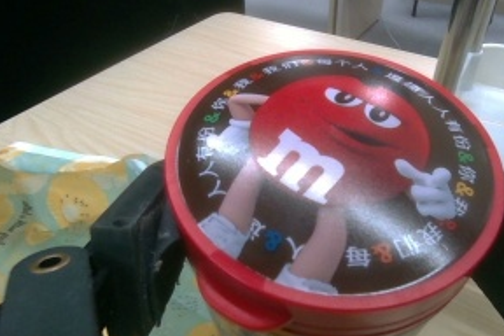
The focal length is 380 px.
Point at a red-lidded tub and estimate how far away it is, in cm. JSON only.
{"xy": [333, 168], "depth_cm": 7.4}
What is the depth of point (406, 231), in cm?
6.7
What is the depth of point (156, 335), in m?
0.21
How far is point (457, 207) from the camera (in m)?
0.07
